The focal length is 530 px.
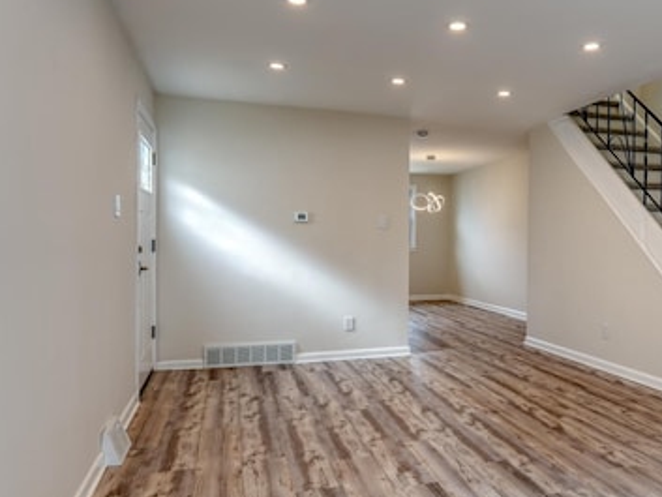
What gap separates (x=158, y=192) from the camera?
519 centimetres

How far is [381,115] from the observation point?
556 cm

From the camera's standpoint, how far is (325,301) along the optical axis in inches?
215

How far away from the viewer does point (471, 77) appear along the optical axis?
417 cm

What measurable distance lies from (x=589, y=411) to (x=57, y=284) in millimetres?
3319

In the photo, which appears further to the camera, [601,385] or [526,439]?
[601,385]

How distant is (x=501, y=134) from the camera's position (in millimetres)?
6299

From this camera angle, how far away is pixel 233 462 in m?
3.08

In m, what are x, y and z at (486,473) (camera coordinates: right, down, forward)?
(0.83, 1.19, 2.68)

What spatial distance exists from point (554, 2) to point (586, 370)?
3.37 meters

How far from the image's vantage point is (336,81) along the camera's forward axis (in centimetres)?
446

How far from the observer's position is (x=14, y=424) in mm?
1910

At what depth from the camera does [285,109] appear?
543cm

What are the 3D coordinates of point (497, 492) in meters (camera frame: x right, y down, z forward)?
(0.82, 1.19, 2.47)

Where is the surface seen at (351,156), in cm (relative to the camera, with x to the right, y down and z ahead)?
(26, -95, 553)

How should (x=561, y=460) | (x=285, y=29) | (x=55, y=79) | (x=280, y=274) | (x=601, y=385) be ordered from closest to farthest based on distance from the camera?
(x=55, y=79) < (x=561, y=460) < (x=285, y=29) < (x=601, y=385) < (x=280, y=274)

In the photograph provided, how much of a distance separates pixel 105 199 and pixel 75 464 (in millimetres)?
1328

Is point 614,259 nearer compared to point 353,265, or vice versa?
point 614,259

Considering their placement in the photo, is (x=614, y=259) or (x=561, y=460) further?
(x=614, y=259)

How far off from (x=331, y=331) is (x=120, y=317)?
7.64 ft

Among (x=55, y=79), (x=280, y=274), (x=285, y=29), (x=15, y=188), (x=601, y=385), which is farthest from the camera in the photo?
(x=280, y=274)

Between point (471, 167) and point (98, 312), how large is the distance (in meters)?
7.49

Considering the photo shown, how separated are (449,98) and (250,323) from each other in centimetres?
288
